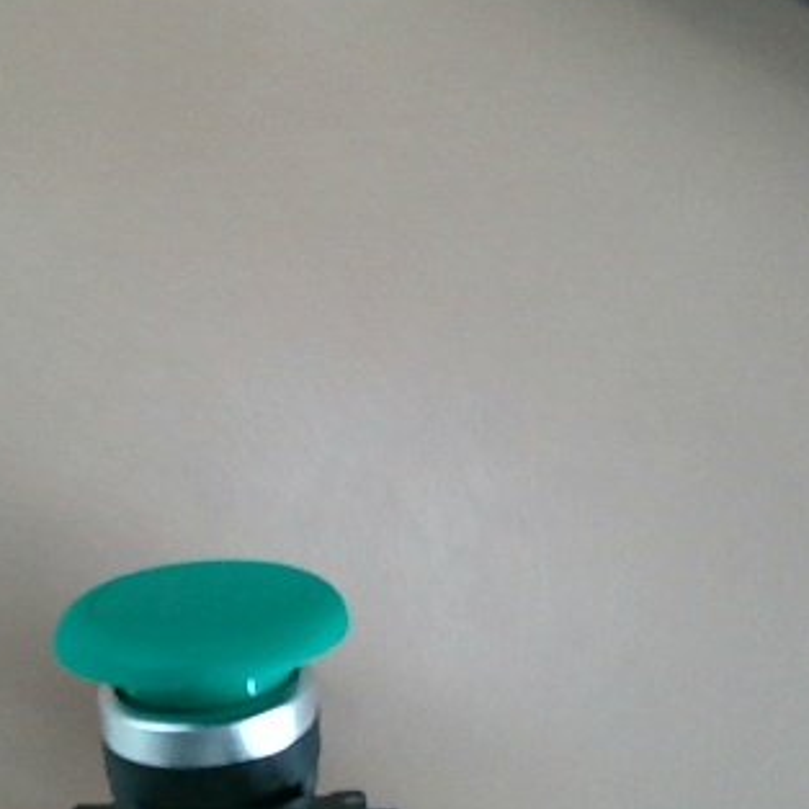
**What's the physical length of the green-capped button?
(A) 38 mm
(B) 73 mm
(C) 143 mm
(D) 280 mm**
(A) 38 mm

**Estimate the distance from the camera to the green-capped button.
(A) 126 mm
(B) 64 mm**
(A) 126 mm

